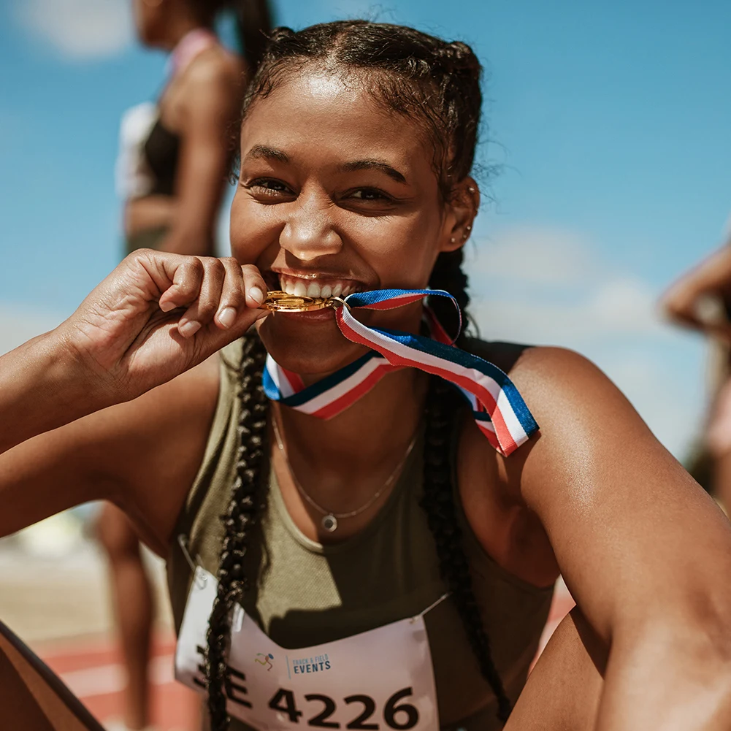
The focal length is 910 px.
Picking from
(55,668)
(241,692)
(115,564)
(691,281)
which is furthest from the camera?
(55,668)

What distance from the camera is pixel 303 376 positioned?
2.01 m

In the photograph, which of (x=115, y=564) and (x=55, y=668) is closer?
(x=115, y=564)

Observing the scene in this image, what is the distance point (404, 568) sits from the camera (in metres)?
1.96

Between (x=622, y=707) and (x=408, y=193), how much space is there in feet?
3.36

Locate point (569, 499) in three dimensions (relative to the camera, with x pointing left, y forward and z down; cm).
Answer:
(-36, 160, 23)

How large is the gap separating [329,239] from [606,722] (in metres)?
0.97

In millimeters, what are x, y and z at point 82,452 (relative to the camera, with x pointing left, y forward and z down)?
(616, 1992, 189)

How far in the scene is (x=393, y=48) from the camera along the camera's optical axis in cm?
188

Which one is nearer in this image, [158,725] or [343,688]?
[343,688]

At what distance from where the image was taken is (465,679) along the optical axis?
2021mm

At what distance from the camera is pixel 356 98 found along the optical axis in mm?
1764

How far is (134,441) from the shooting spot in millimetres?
2020

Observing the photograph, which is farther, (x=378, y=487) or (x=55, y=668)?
(x=55, y=668)

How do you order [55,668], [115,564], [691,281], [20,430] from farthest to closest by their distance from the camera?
[55,668]
[691,281]
[115,564]
[20,430]

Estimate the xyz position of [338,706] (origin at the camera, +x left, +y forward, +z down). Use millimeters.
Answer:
(57, 1924, 718)

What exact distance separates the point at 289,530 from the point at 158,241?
191 centimetres

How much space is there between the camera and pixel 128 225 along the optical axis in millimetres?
3707

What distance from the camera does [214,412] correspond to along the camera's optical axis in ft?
6.95

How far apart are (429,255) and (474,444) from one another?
0.41 meters

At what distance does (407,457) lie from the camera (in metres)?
2.06

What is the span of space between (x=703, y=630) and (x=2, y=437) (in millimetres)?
1232

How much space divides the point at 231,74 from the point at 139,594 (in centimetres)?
198
